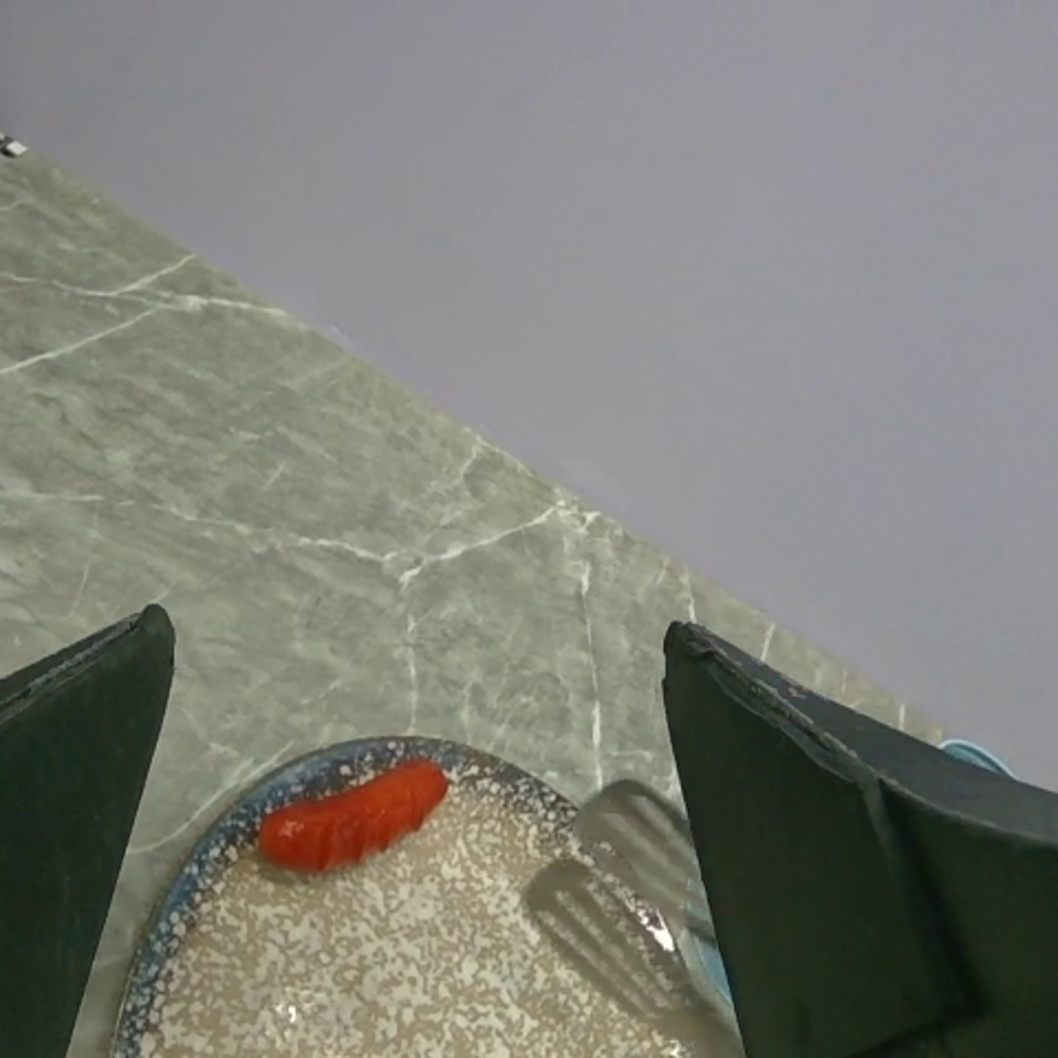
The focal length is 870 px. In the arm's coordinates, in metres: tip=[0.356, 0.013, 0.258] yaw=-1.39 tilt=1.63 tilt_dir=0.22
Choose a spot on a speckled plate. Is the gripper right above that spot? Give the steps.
Speckled plate: pixel (411, 953)
Spot straight below the gripper: (66, 983)
Gap right in the image ≈ 0.132 m
Gap up in the image ≈ 0.032 m
Image right, in the arm's axes = (cos(yaw), sin(yaw)) = (cos(-1.39), sin(-1.39)) = (0.180, -0.984)
Image up, in the arm's axes = (-sin(yaw), cos(yaw)) = (0.984, 0.180)
Move = gap right × image right + gap up × image up = 0.132 × (0.180, -0.984) + 0.032 × (0.984, 0.180) = (0.055, -0.124) m
Goal = tip + move = (0.356, 0.013) + (0.055, -0.124) = (0.411, -0.111) m
Length of the move = √(0.055² + (-0.124)²) = 0.136 m
Lined up (within 0.02 m)? 0.136 ≥ 0.02, so no
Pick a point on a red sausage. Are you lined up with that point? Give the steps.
Red sausage: pixel (331, 832)
Spot straight below the gripper: (66, 983)
Gap right in the image ≈ 0.076 m
Gap up in the image ≈ 0.060 m
Image right, in the arm's axes = (cos(yaw), sin(yaw)) = (cos(-1.39), sin(-1.39)) = (0.180, -0.984)
Image up, in the arm's axes = (-sin(yaw), cos(yaw)) = (0.984, 0.180)
Move = gap right × image right + gap up × image up = 0.076 × (0.180, -0.984) + 0.060 × (0.984, 0.180) = (0.073, -0.064) m
Goal = tip + move = (0.356, 0.013) + (0.073, -0.064) = (0.429, -0.051) m
Length of the move = √(0.073² + (-0.064)²) = 0.097 m
Lined up (within 0.02 m)? 0.097 ≥ 0.02, so no
